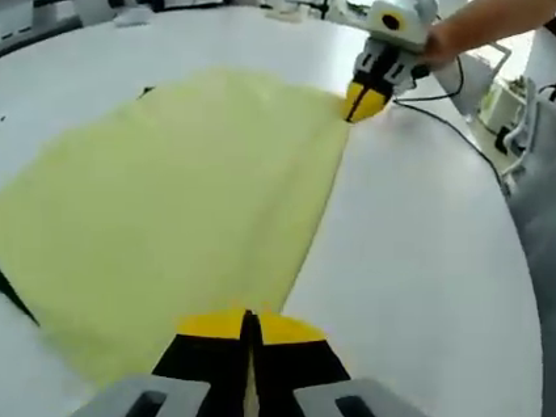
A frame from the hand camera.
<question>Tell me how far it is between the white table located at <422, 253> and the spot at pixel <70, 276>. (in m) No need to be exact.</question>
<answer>~0.22 m</answer>
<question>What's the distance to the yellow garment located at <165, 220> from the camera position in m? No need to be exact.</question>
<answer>I'd estimate 0.15 m.</answer>
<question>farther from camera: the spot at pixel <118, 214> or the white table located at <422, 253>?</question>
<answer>The more distant is the white table located at <422, 253>.</answer>
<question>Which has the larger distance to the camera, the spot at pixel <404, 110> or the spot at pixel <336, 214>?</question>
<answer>The spot at pixel <404, 110> is the more distant one.</answer>
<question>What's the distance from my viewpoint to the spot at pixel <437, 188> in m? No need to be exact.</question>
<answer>0.24 m from the camera.</answer>
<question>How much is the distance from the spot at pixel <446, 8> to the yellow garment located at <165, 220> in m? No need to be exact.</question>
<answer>About 6.10 m, straight-line.</answer>
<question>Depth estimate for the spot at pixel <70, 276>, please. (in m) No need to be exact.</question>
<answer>It's about 0.11 m away.</answer>
